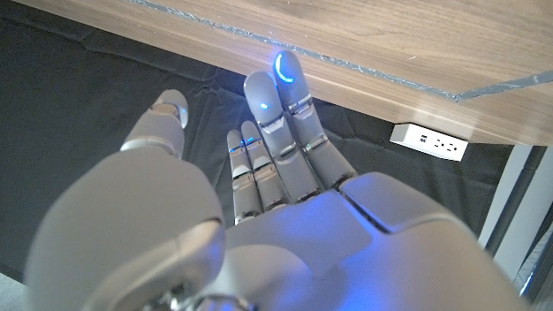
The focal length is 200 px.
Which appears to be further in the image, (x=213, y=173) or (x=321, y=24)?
(x=213, y=173)

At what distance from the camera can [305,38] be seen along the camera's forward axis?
246mm

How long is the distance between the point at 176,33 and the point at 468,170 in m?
0.729

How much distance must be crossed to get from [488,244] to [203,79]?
2.637 ft

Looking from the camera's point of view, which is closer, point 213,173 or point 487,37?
point 487,37

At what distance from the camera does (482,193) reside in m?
0.489

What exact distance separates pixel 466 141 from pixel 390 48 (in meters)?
0.411

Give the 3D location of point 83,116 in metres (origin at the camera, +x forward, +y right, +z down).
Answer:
(0.583, -0.577, -0.107)

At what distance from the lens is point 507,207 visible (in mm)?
447

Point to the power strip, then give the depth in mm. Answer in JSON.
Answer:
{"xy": [427, 140], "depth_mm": 466}

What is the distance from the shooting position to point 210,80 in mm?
556

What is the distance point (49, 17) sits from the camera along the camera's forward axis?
57.9cm

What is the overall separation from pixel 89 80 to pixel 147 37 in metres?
0.264

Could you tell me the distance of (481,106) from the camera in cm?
27.2

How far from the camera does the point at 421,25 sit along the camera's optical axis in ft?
0.540

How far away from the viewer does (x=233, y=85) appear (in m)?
0.553

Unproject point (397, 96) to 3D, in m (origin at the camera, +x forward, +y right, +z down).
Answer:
(0.334, 0.202, -0.089)

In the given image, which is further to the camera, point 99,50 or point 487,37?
point 99,50
